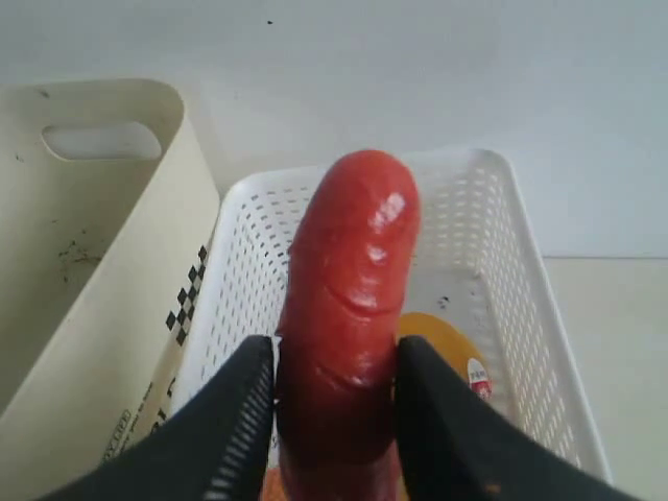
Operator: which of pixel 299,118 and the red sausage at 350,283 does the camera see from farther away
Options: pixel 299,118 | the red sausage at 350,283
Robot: pixel 299,118
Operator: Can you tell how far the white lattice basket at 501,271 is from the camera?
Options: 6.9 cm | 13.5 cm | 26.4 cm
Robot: 26.4 cm
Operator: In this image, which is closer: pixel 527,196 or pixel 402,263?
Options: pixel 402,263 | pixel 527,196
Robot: pixel 402,263
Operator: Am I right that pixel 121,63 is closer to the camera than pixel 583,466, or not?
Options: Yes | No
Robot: No
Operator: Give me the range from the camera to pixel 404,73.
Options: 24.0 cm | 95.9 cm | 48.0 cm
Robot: 24.0 cm
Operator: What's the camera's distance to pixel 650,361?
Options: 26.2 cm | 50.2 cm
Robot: 26.2 cm
